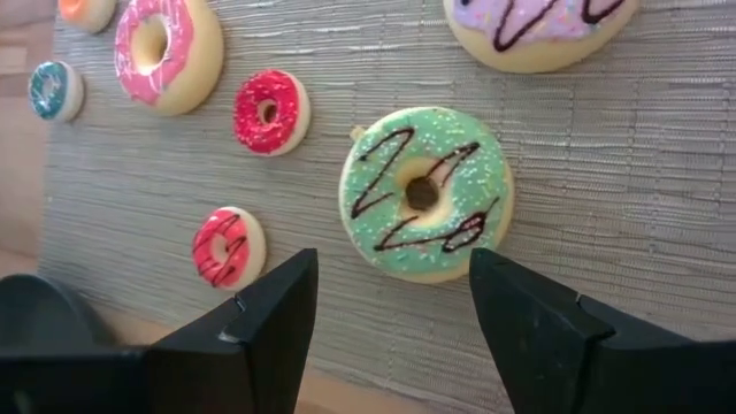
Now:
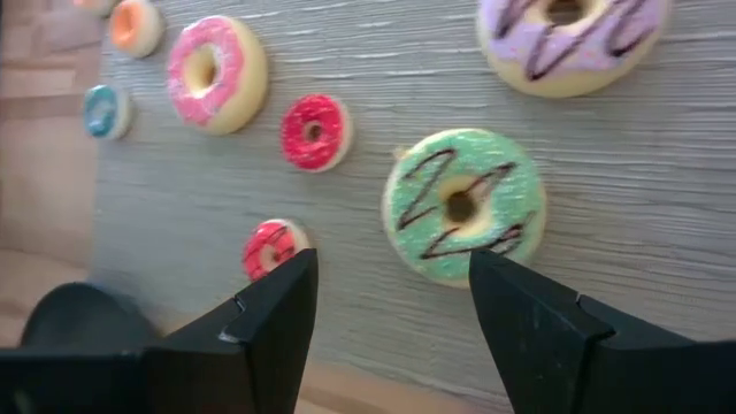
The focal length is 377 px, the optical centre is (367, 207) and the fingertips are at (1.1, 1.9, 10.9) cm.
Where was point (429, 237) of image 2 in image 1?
[384, 226]
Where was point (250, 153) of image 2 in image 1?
[202, 136]
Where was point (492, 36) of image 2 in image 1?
[457, 2]
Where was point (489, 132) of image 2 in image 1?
[451, 110]
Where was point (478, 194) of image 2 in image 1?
[439, 179]
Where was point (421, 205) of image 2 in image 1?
[376, 190]
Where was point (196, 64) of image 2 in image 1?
[144, 38]
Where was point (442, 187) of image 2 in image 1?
[400, 171]
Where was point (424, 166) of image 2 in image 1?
[381, 147]
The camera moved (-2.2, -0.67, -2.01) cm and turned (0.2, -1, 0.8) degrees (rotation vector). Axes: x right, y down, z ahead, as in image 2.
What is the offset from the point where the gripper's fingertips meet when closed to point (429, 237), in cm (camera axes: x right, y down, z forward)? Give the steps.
Match in image 1: (384, 226)
Lens distortion: small
Without the rotation = (384, 226) rotated by (-0.2, 1, -0.8) degrees = (391, 227)
Parallax in x = 391 − 429 = -38 px
Pixels from centre = 391 − 367 = 24 px
Depth = (focal length × move right − pixels from centre × move ahead) / parallax = (377 × (-2.2) − 24 × (-2.01)) / (-38) = (-829.4 − (-48.24)) / (-38) = -781.16 / (-38) = 20.6 cm
Right of the camera = (x − centre x) × depth / focal length = (429 − 367) × 20.6 / 377 = 3.4 cm
Down from the camera = (y − centre y) × depth / focal length = (237 − 207) × 20.6 / 377 = 1.6 cm
From the fingertips = (right, down, depth) − fingertips = (3.4, 1.6, 20.6) − (1.1, 1.9, 10.9) = (2.3, -0.3, 9.7) cm
Would closing now pinch that exact spot? no
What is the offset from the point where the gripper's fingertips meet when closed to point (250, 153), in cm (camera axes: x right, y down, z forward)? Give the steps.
Match in image 1: (202, 136)
Lens distortion: small
Without the rotation = (202, 136) rotated by (-0.2, 1, -0.8) degrees = (209, 140)
Parallax in x = 209 − 250 = -41 px
Pixels from centre = 209 − 367 = -158 px
Depth = (focal length × move right − pixels from centre × move ahead) / parallax = (377 × (-2.2) − (-158) × (-2.01)) / (-41) = (-829.4 − 317.58) / (-41) = -1146.98 / (-41) = 28.0 cm
Right of the camera = (x − centre x) × depth / focal length = (250 − 367) × 28.0 / 377 = -8.7 cm
Down from the camera = (y − centre y) × depth / focal length = (153 − 207) × 28.0 / 377 = -4.0 cm
From the fingertips = (right, down, depth) − fingertips = (-8.7, -4.0, 28.0) − (1.1, 1.9, 10.9) = (-9.8, -5.9, 17.1) cm
Would closing now pinch that exact spot? no
